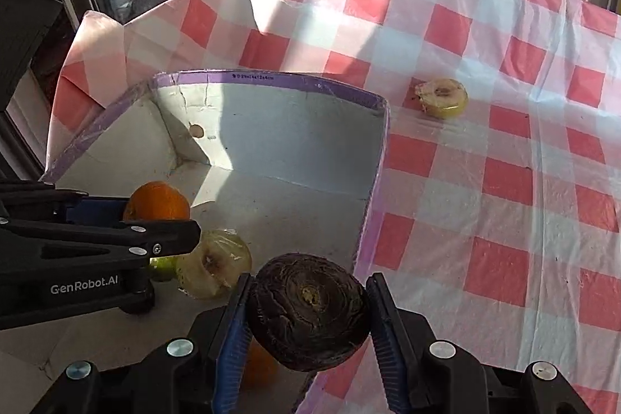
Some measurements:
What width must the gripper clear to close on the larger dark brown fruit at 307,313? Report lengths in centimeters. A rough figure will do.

4 cm

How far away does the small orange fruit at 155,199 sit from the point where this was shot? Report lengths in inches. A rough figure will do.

7 in

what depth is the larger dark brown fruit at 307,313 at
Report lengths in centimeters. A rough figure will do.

10 cm

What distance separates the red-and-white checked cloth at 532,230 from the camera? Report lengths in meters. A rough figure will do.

0.28 m

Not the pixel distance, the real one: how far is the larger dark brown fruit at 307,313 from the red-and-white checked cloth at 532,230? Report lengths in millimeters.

274 mm

